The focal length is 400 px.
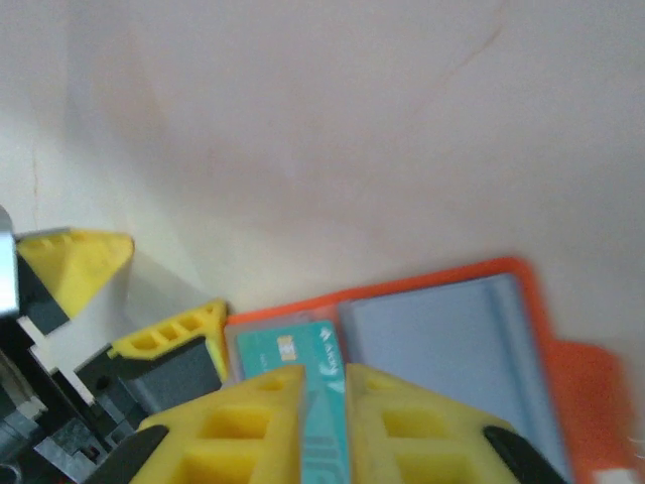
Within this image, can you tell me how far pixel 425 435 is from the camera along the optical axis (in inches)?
2.88

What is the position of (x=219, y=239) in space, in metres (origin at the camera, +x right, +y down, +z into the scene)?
(-0.055, -0.001, 0.216)

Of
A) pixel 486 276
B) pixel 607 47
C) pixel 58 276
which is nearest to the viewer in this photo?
pixel 607 47

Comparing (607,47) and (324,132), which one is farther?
(324,132)

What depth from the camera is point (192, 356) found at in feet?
0.570

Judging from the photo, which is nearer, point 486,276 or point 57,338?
point 486,276

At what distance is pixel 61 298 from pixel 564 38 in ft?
0.927

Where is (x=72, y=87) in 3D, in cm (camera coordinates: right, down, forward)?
(-18.6, -11.6, 29.3)

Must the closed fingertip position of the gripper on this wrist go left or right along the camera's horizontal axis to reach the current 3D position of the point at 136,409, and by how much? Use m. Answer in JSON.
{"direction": "left", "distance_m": 0.078}

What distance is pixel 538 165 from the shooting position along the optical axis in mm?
125

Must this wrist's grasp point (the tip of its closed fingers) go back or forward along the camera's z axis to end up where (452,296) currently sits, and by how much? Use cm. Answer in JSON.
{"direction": "forward", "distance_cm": 5.2}

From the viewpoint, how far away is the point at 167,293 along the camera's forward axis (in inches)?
9.87

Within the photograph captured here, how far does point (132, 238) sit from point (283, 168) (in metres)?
0.141

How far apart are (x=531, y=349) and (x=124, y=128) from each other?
26.2cm

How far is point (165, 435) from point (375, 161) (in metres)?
0.124

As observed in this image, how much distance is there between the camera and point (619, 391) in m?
0.119

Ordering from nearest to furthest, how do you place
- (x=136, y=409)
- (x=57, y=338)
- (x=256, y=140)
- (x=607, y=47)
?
(x=607, y=47) < (x=136, y=409) < (x=256, y=140) < (x=57, y=338)

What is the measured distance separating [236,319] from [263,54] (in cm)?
13.4

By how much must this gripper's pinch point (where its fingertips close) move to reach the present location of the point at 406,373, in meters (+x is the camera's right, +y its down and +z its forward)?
(0.033, 0.019, 0.065)

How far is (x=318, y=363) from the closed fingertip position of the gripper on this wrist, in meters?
0.079

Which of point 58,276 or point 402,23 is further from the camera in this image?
point 58,276

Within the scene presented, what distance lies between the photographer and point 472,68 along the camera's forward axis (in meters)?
0.133

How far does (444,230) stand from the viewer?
14.5 cm

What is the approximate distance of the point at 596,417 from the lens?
0.123m

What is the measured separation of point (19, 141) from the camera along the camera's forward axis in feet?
1.186

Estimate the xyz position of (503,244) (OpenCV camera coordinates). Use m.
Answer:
(0.062, 0.001, 0.134)
